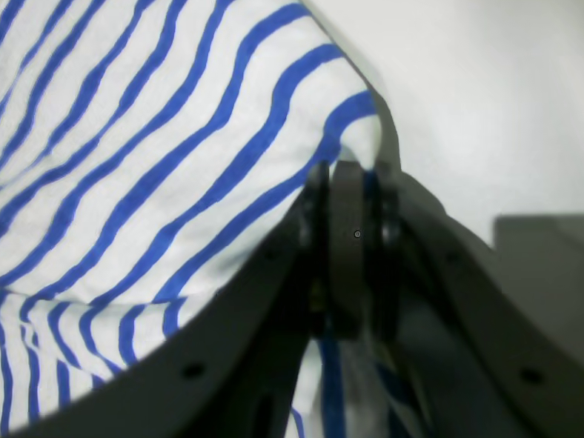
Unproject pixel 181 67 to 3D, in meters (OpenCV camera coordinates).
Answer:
(-0.036, -0.052, 0.149)

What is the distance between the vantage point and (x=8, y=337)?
0.641 feet

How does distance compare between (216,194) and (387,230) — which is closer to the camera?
(387,230)

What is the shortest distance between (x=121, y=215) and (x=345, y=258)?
0.338ft

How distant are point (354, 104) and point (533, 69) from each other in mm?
51

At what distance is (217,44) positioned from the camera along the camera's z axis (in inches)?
5.60

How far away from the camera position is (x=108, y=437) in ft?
0.162

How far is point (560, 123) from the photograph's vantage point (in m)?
0.102

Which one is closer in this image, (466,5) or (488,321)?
(488,321)

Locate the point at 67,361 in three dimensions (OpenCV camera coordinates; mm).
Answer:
(-89, 58, 180)

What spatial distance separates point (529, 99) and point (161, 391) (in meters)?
0.112

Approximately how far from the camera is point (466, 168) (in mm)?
114

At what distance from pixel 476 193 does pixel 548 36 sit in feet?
0.154

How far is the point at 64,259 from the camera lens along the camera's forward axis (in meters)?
0.179

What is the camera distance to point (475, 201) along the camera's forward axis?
113mm

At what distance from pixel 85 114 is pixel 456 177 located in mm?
146

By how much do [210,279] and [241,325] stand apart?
78 mm

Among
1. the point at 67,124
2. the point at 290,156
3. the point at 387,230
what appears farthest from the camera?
the point at 67,124

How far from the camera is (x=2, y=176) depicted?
21.0cm

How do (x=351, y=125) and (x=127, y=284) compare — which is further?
(x=127, y=284)

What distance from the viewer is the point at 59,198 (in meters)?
0.182

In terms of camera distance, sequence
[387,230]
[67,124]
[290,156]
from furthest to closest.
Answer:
1. [67,124]
2. [290,156]
3. [387,230]

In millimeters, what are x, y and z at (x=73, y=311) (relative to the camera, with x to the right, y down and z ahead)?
(-85, 37, 176)
